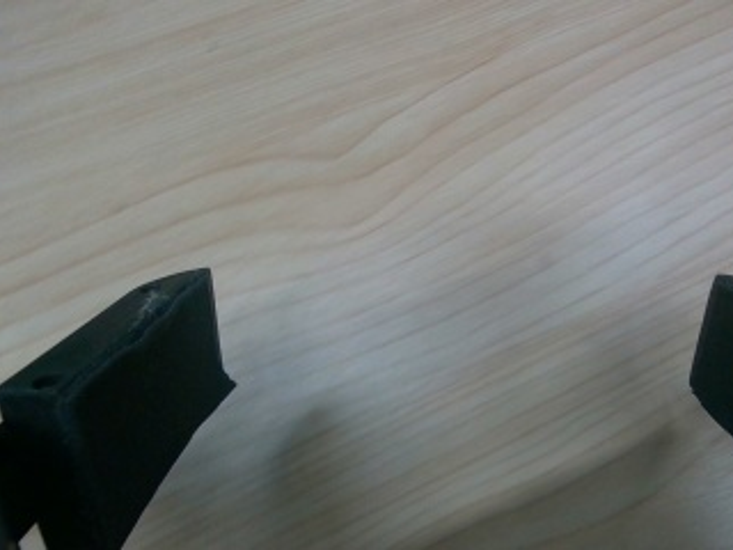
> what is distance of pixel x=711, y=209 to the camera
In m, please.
It's about 0.116 m away.
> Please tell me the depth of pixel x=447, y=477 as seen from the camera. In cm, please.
Its depth is about 10.1 cm.
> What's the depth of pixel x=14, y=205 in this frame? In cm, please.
About 16.3 cm.
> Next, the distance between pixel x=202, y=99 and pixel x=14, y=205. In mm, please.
About 66 mm, straight-line.
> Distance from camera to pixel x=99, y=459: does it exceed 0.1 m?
No.
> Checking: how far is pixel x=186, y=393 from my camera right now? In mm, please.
About 81 mm.
